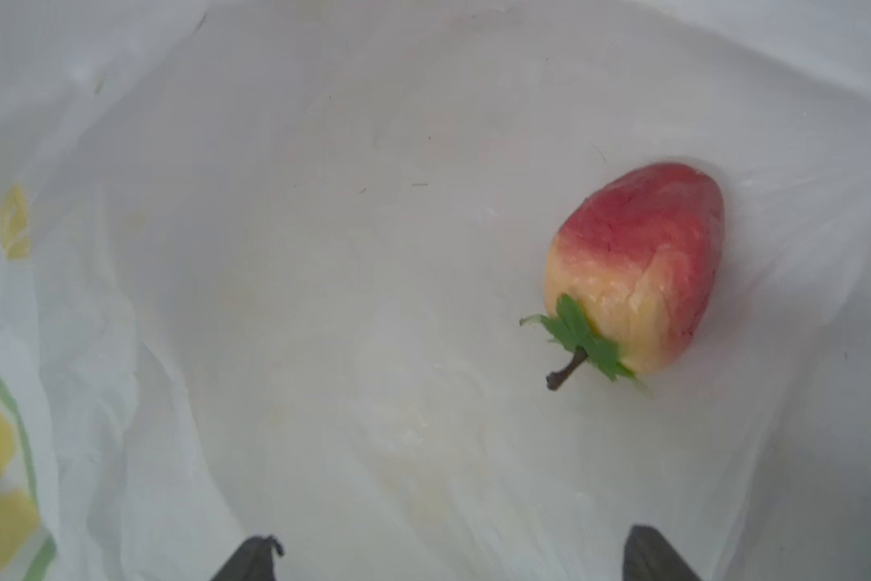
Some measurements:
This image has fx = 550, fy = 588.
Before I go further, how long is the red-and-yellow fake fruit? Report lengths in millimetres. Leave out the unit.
73
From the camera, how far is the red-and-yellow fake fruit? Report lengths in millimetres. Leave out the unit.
166
